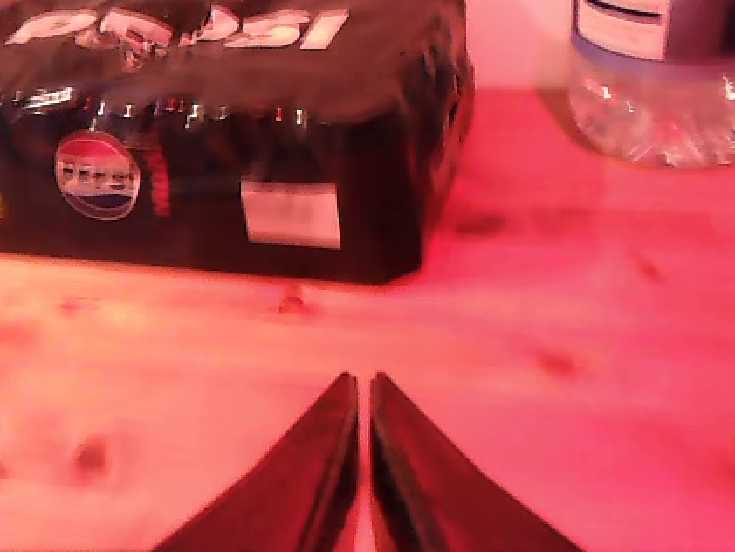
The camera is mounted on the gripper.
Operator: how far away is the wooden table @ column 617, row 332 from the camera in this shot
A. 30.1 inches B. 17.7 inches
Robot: B
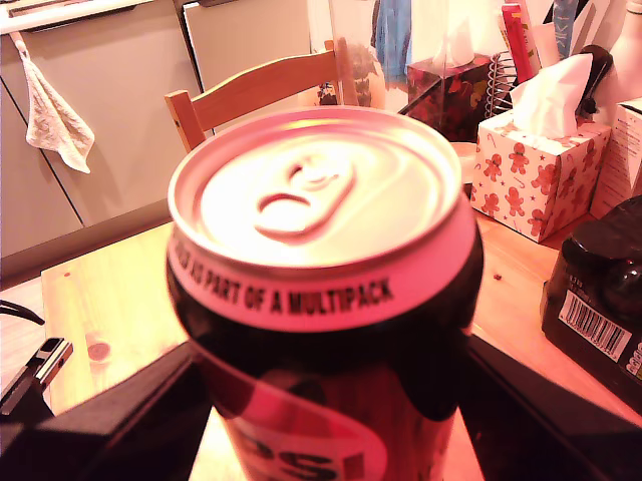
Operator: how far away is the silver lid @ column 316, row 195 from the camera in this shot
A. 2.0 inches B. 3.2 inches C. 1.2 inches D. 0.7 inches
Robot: B
